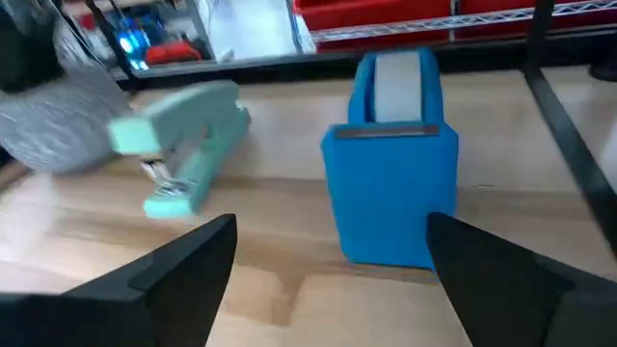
I need the offset from my fingertips to the mint-green stapler near (183, 133) along my own left/right, up/down and forward/back axes. Answer in inches. Answer in JSON. Positive means right and down and forward.
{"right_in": -3.3, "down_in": -0.5, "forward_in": 3.4}

I need the offset from my fingertips to the grey patterned pot near (56, 116) along my own left/right, up/down and forward/back axes. Answer in inches. Answer in JSON. Positive means right and down and forward.
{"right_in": -7.6, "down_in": -0.6, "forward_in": 5.1}

